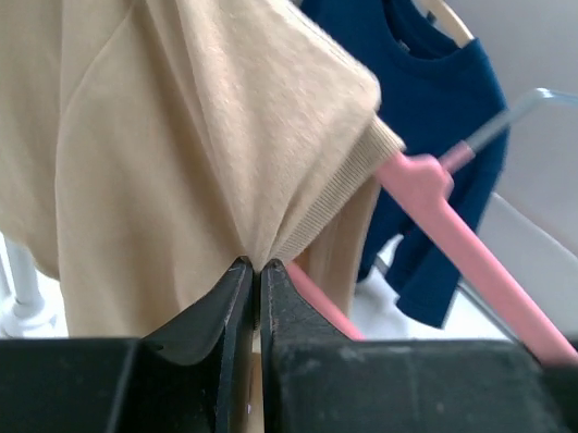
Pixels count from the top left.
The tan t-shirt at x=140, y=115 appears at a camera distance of 158 mm.
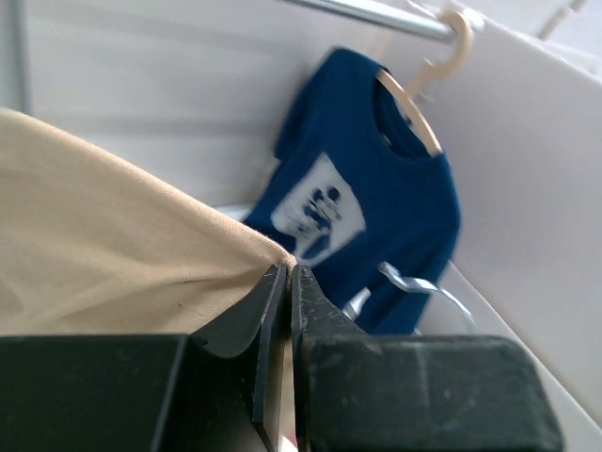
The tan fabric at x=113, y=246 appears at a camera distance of 167 mm.
